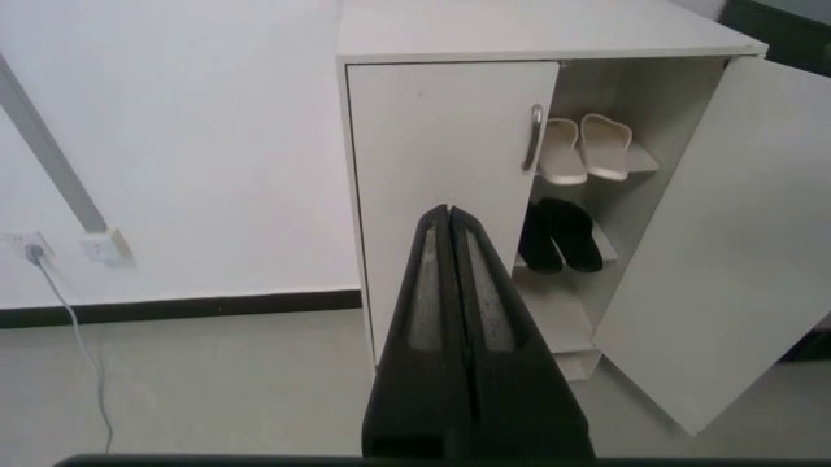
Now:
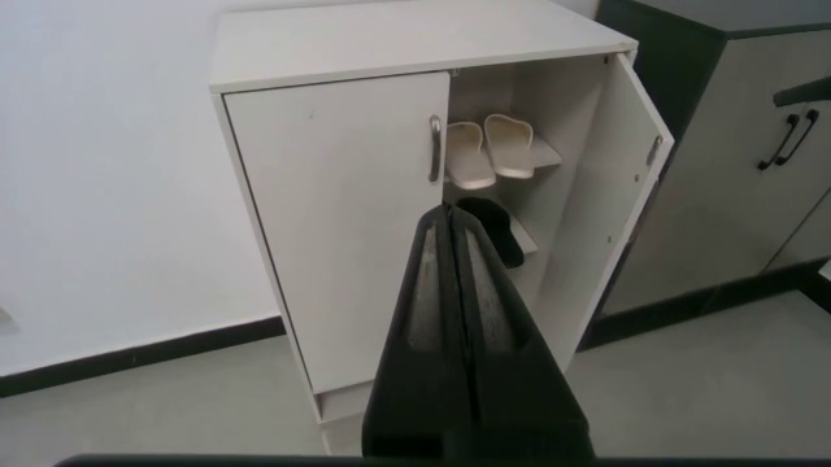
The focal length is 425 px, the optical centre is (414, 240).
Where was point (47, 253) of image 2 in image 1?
[166, 201]
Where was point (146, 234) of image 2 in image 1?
[248, 195]
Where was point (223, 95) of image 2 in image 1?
[347, 65]
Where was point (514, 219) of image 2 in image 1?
[596, 225]
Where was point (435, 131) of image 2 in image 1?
[536, 121]
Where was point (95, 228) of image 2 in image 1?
[207, 184]
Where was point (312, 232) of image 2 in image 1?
[403, 206]
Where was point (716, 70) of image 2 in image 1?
out of view
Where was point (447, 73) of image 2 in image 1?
[557, 63]
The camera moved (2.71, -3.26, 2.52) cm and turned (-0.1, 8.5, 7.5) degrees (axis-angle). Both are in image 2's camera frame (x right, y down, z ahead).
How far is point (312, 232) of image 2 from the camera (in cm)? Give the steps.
Same point in image 1: (403, 206)
Lens distortion: small
With the camera's turn undone = (403, 206) rotated by (0.1, -8.5, -7.5) degrees = (335, 211)
Parallax in x = 335 - 312 = 23 px
Pixels from centre = 335 - 414 = -79 px
Depth = (focal length * move right - pixels from centre * move ahead) / parallax = (425 * 2.71 - (-79) * 2.52) / 23 = (1151.75 - (-199.08)) / 23 = 1350.83 / 23 = 58.7 cm
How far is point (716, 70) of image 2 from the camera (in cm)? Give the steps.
Same point in image 1: out of view, so can't triangulate
Depth by eye: about 63.2 cm
